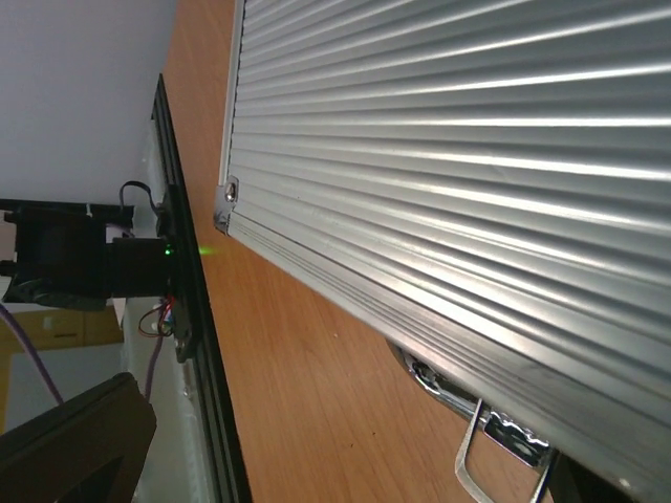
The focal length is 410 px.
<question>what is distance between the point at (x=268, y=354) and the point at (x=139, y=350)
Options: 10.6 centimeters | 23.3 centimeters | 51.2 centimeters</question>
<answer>51.2 centimeters</answer>
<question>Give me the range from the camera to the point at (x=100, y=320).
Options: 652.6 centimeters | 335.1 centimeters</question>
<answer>335.1 centimeters</answer>
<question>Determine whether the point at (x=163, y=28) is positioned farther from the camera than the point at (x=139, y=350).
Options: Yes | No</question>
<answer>No</answer>
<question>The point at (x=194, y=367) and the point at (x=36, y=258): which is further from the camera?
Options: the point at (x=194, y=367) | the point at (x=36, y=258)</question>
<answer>the point at (x=194, y=367)</answer>
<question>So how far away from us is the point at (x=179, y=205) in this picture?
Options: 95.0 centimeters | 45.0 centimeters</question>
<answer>45.0 centimeters</answer>
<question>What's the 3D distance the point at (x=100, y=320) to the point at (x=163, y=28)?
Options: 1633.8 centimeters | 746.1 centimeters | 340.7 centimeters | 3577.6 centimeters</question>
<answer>340.7 centimeters</answer>
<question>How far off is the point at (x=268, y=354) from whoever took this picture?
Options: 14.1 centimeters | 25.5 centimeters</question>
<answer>25.5 centimeters</answer>
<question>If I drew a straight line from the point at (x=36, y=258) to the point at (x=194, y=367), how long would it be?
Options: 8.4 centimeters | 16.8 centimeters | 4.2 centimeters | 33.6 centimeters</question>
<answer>16.8 centimeters</answer>
